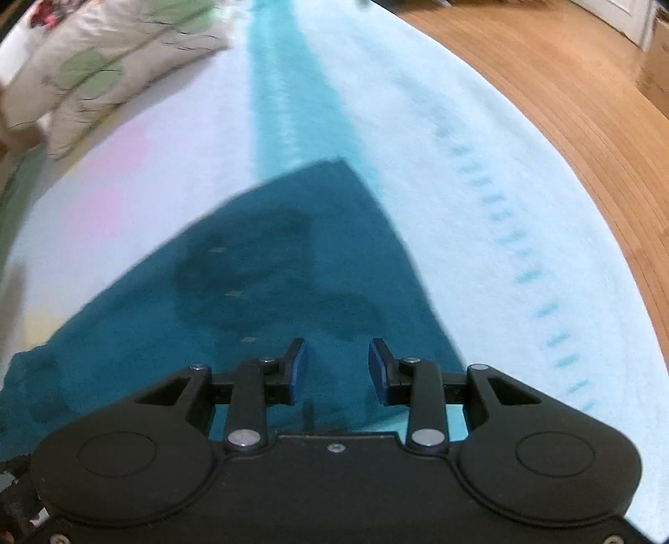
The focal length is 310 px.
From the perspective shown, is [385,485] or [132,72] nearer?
[385,485]

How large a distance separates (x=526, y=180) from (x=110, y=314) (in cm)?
40.7

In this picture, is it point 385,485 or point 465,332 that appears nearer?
point 385,485

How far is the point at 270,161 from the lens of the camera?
273 mm

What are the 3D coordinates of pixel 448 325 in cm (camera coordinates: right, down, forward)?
(6.8, 2.9, 19.2)

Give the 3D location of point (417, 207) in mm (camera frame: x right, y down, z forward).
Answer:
(57, -55, 226)

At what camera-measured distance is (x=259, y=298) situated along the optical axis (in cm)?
22.2

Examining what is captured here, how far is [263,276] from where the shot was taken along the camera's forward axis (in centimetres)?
22.8

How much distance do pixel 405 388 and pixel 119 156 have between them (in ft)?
1.728

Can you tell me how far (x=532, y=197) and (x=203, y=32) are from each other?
1.921 ft

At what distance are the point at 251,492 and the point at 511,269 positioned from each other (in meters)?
0.207

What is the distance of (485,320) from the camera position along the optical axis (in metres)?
0.187

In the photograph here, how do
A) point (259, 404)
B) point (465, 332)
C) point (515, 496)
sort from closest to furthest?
1. point (515, 496)
2. point (259, 404)
3. point (465, 332)

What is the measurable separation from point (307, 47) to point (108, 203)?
36.4 centimetres

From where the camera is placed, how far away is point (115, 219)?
30.9cm

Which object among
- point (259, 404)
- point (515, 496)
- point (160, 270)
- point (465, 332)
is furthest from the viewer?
point (160, 270)

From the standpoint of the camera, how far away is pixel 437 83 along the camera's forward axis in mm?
280

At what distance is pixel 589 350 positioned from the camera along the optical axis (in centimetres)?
16.2

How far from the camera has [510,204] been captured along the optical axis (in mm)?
213

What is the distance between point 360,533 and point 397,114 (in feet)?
1.020

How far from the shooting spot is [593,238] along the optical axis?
18.9 cm

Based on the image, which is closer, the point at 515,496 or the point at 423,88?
the point at 515,496

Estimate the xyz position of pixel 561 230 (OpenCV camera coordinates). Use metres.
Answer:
(0.170, -0.039, 0.197)
